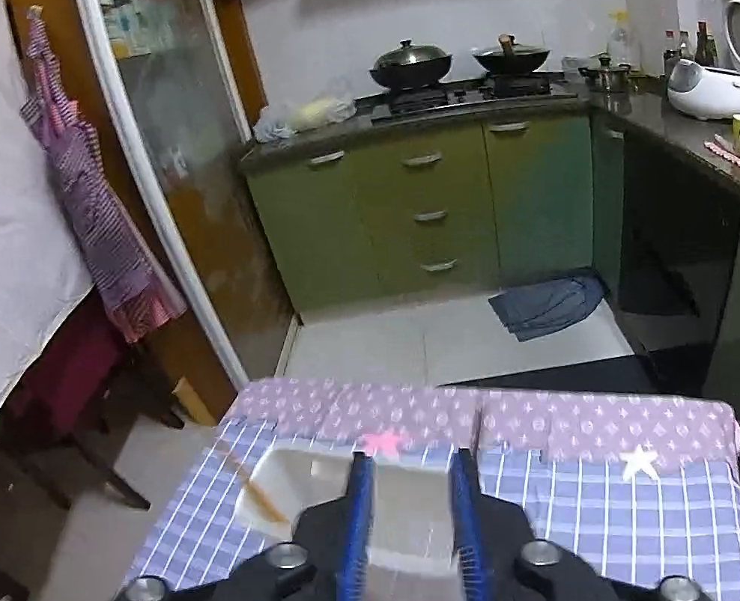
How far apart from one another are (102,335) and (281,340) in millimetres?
735

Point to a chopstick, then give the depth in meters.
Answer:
[254, 490], 0.268 meters

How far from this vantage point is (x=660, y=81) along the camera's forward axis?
1551 mm

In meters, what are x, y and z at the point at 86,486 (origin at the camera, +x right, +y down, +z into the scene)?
(-1.165, 0.699, 1.496)

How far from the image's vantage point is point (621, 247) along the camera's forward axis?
142.0 cm

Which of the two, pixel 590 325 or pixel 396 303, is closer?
pixel 590 325

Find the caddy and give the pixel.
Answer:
(395,537)

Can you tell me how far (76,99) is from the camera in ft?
3.226

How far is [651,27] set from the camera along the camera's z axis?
4.736 ft

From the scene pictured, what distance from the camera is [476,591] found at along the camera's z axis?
67mm

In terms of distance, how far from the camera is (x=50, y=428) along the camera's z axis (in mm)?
1133

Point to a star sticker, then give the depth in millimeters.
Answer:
(638,462), 365 millimeters

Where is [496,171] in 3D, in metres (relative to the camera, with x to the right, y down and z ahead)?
(0.446, -0.475, 1.588)

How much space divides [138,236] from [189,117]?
1.511ft

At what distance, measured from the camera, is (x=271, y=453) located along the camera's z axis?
28.7 cm

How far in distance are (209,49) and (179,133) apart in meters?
0.510

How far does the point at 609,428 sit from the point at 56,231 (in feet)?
4.423

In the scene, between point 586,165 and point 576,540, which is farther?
point 586,165

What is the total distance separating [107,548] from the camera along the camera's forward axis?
123.8cm

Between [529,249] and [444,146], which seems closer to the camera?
[444,146]
